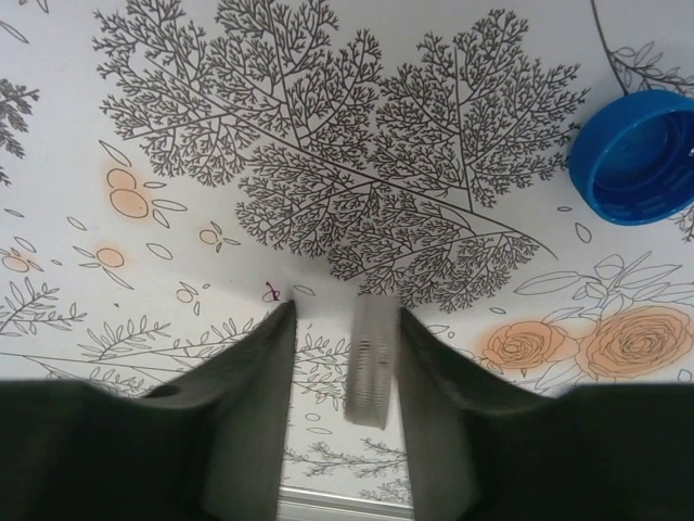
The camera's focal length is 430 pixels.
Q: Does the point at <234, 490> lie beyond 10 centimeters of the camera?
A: no
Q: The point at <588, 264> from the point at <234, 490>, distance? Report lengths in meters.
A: 0.119 meters
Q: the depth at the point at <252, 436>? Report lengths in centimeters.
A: 7.8 centimeters
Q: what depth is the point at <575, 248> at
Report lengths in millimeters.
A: 130 millimeters
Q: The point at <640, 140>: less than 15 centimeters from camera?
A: yes
